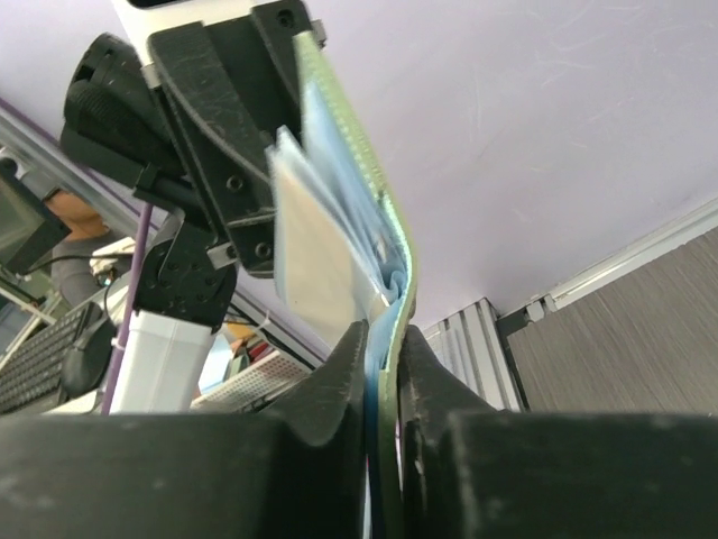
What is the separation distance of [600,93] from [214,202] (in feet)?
1.789

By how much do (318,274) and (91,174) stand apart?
0.579 metres

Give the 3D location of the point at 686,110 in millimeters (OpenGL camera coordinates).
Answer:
(413, 201, -583)

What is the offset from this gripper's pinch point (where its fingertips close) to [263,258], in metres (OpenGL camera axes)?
(-0.046, 0.024, -0.054)

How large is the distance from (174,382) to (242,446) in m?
0.341

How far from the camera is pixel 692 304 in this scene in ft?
1.725

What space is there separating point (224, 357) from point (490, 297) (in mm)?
589

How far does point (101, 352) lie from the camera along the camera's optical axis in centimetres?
58.1

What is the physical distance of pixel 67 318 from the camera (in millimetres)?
707

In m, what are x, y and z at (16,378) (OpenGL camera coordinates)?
(-0.506, -0.162, -0.746)

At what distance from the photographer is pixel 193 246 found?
11.62 inches

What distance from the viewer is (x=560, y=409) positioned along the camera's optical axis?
553 mm

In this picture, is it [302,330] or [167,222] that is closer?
[167,222]

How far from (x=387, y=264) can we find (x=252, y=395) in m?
0.893

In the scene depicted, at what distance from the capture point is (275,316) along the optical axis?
0.779m

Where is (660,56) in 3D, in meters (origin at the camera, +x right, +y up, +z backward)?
(0.354, 0.250, -0.545)

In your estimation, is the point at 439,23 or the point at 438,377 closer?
the point at 438,377

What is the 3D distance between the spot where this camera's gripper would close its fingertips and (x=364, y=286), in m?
0.016

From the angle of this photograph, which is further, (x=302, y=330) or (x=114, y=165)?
(x=302, y=330)

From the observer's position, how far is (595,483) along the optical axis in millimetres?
30

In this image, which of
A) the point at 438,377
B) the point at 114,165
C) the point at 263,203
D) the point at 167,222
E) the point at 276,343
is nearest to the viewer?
the point at 438,377

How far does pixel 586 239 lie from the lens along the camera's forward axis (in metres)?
0.700

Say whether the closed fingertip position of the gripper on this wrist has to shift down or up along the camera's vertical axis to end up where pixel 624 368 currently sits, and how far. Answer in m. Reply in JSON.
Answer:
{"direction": "down", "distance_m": 0.094}

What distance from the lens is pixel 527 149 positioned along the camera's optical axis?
61.8 centimetres

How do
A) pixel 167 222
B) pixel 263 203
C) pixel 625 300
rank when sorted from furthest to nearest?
1. pixel 625 300
2. pixel 167 222
3. pixel 263 203

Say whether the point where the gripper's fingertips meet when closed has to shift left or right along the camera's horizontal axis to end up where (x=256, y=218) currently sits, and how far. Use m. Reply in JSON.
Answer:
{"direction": "left", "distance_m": 0.048}

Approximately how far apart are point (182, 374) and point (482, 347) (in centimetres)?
46.5
